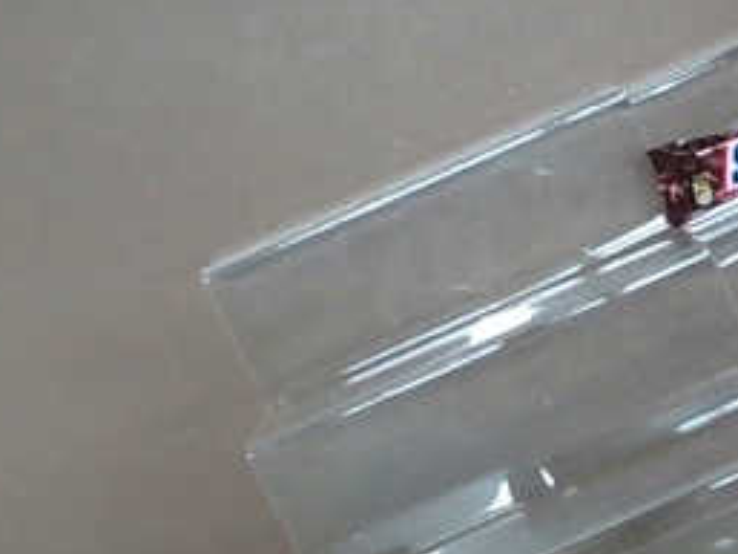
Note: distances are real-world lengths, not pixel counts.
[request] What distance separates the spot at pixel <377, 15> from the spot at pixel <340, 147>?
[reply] My estimate is 0.068 m.
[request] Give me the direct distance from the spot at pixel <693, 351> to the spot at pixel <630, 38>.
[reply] Around 0.160 m.
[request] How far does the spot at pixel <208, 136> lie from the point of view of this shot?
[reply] Maybe 0.589 m.
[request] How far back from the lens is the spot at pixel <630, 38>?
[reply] 0.556 m or so.
